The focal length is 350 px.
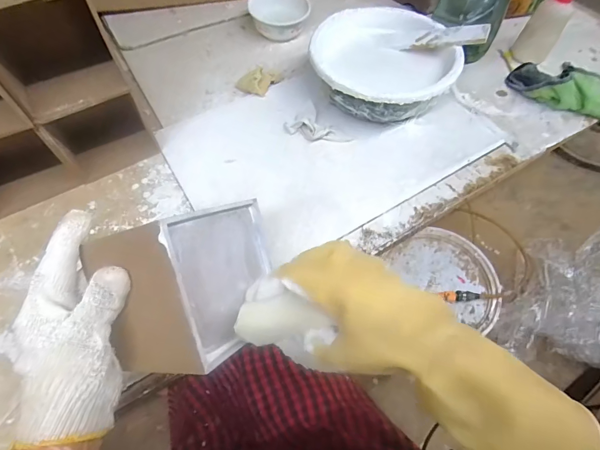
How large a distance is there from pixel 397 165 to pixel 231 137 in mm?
247

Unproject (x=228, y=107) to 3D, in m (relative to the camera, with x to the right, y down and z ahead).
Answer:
(-0.116, -0.191, 0.565)

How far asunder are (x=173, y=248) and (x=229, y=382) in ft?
0.945

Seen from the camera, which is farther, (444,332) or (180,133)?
(180,133)

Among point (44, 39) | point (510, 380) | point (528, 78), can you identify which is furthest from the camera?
point (528, 78)

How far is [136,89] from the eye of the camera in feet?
1.930

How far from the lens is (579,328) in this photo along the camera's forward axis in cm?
98.4

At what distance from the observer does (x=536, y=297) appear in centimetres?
103.5

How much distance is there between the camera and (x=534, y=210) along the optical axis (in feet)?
4.134

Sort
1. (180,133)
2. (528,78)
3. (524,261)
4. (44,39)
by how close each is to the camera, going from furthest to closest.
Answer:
(524,261), (528,78), (180,133), (44,39)

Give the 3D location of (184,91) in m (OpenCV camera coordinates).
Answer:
(-0.197, -0.229, 0.595)

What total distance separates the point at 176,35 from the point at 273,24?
18.8 centimetres

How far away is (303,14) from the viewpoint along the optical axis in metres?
0.645

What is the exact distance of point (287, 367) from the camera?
1.447ft

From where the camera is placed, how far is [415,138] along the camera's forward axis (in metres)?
0.521

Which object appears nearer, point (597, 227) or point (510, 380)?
point (510, 380)

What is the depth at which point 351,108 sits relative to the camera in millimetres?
512

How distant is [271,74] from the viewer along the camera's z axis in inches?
23.15

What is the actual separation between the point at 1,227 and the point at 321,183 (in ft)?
1.359

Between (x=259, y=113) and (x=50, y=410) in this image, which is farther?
(x=259, y=113)

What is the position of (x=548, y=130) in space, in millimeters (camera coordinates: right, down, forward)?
(394, -150, 550)

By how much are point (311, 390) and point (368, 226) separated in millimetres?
214

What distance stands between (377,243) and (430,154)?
16.7 cm
